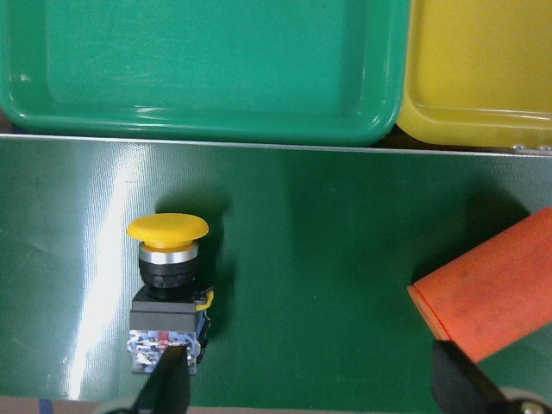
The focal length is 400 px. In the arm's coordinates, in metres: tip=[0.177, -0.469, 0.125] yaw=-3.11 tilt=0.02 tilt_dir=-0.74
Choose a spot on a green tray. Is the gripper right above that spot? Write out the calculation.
Green tray: pixel (254, 71)
Spot straight below the gripper: (301, 302)
Error right in the picture ≈ -0.025 m
Error up in the picture ≈ 0.137 m
Picture right, in the arm's axes = (cos(yaw), sin(yaw)) = (cos(-3.11), sin(-3.11)) = (-1.000, -0.032)
Picture up, in the arm's axes = (-sin(yaw), cos(yaw)) = (0.032, -1.000)
Move = error right × picture right + error up × picture up = -0.025 × (-1.000, -0.032) + 0.137 × (0.032, -1.000) = (0.029, -0.136) m
New position = tip + move = (0.177, -0.469) + (0.029, -0.136) = (0.206, -0.605) m
Distance to move = √(0.029² + (-0.136)²) = 0.139 m
Lined up (within 0.02 m)? 0.139 ≥ 0.02, so no
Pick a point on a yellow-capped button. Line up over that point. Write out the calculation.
Yellow-capped button: pixel (166, 230)
Spot straight below the gripper: (301, 302)
Error right in the picture ≈ -0.064 m
Error up in the picture ≈ 0.045 m
Picture right, in the arm's axes = (cos(yaw), sin(yaw)) = (cos(-3.11), sin(-3.11)) = (-1.000, -0.032)
Picture up, in the arm's axes = (-sin(yaw), cos(yaw)) = (0.032, -1.000)
Move = error right × picture right + error up × picture up = -0.064 × (-1.000, -0.032) + 0.045 × (0.032, -1.000) = (0.065, -0.043) m
New position = tip + move = (0.177, -0.469) + (0.065, -0.043) = (0.242, -0.512) m
Distance to move = √(0.065² + (-0.043)²) = 0.078 m
Already lined up (within 0.02 m)? 0.078 ≥ 0.02, so no
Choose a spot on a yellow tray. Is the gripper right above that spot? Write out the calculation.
Yellow tray: pixel (478, 81)
Spot straight below the gripper: (301, 302)
Error right in the picture ≈ 0.122 m
Error up in the picture ≈ 0.126 m
Picture right, in the arm's axes = (cos(yaw), sin(yaw)) = (cos(-3.11), sin(-3.11)) = (-1.000, -0.032)
Picture up, in the arm's axes = (-sin(yaw), cos(yaw)) = (0.032, -1.000)
Move = error right × picture right + error up × picture up = 0.122 × (-1.000, -0.032) + 0.126 × (0.032, -1.000) = (-0.118, -0.130) m
New position = tip + move = (0.177, -0.469) + (-0.118, -0.130) = (0.059, -0.599) m
Distance to move = √((-0.118)² + (-0.130)²) = 0.176 m
Lined up (within 0.02 m)? 0.176 ≥ 0.02, so no
